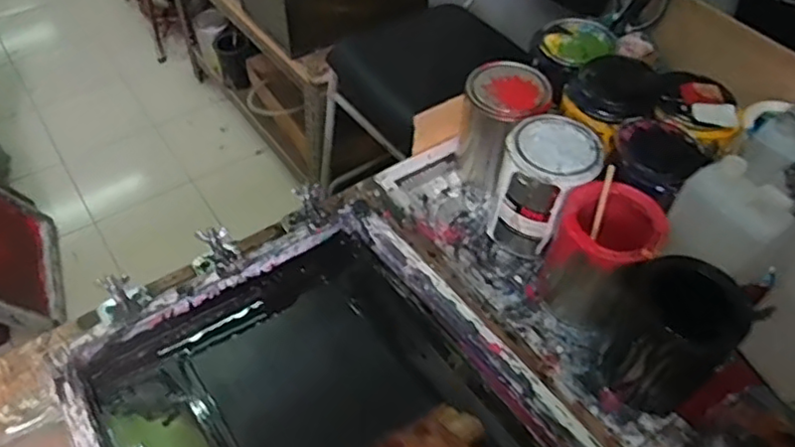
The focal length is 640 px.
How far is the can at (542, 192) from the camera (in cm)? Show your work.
Opposite edges: (578, 122), (490, 239)
True size ≈ 18.4 cm
Apparent size = √((578 − 490)² + (239 − 122)²) = 146 px
Depth = focal length × true size ÷ apparent size = 640 × 18.4 ÷ 146 = 80.7 cm
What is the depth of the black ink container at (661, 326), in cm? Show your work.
Opposite edges: (717, 267), (606, 387)
True size ≈ 17.3 cm
Apparent size = √((717 − 606)² + (387 − 267)²) = 163 px
Depth = focal length × true size ÷ apparent size = 640 × 17.3 ÷ 163 = 67.9 cm
